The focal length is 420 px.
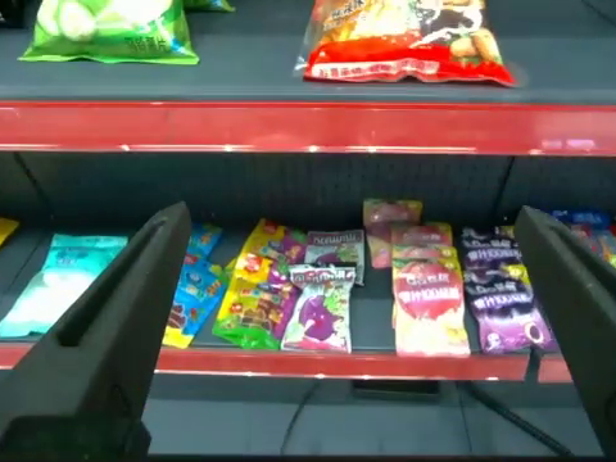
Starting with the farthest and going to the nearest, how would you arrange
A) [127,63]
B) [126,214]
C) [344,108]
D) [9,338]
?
[126,214] → [9,338] → [127,63] → [344,108]

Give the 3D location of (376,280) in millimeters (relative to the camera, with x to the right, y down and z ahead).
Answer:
(117, 85, 715)

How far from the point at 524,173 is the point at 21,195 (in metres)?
0.921

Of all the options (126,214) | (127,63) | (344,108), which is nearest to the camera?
(344,108)

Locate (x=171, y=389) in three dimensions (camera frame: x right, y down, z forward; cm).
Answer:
(-30.8, 35.9, 96.3)

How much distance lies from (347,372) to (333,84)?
439 millimetres

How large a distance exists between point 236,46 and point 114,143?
156mm

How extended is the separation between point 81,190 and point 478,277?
0.725 meters

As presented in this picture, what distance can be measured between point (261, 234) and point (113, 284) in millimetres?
679

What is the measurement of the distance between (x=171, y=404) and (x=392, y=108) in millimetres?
854

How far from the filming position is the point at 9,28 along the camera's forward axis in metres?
0.477

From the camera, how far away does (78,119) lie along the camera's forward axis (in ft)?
1.173

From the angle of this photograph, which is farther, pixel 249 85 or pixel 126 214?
pixel 126 214

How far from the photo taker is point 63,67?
0.402 metres

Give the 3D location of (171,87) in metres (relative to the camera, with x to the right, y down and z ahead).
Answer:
(-0.114, -0.119, 0.361)

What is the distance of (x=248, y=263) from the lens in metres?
0.721

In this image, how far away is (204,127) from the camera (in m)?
0.351

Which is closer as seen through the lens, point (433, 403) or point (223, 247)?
point (223, 247)

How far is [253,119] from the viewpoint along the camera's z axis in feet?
1.135

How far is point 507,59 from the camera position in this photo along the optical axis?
39.1 cm

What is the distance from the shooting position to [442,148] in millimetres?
342

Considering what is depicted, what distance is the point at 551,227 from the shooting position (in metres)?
0.113

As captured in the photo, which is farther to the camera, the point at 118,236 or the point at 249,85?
the point at 118,236
